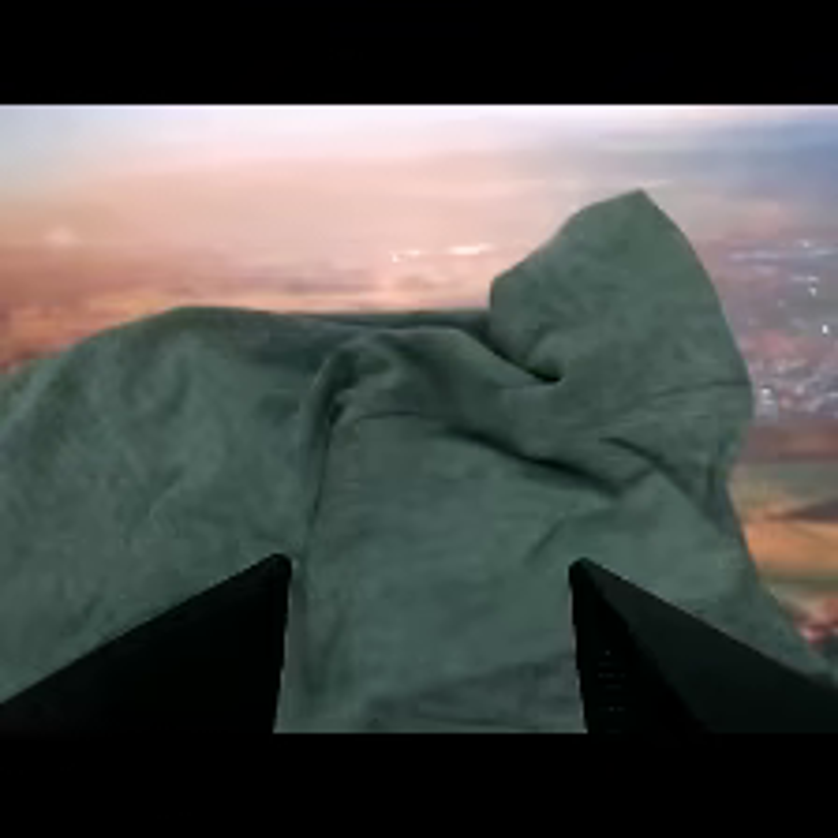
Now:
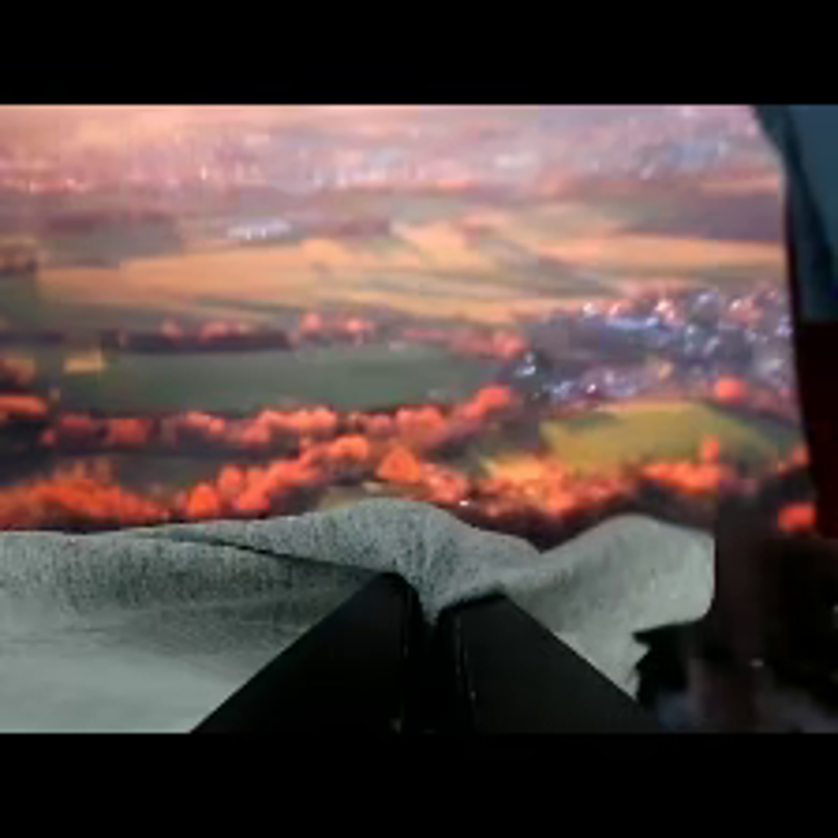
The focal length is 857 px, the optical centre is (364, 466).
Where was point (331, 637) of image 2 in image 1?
on the gripper
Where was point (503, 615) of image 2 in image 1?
on the gripper
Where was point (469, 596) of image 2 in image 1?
on the gripper
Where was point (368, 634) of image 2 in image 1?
on the gripper
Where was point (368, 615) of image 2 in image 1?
on the gripper
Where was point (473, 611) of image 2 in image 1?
on the gripper
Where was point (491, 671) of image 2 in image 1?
on the gripper
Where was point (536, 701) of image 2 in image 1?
on the gripper
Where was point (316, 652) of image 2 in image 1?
on the gripper
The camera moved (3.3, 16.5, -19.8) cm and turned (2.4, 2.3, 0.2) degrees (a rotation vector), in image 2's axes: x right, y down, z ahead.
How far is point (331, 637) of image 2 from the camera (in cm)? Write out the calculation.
Match in image 1: it moves with the camera, so can't triangulate
Depth ~ 13.0 cm
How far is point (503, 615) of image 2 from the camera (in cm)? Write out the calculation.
Match in image 1: it moves with the camera, so can't triangulate
Depth ~ 14.1 cm
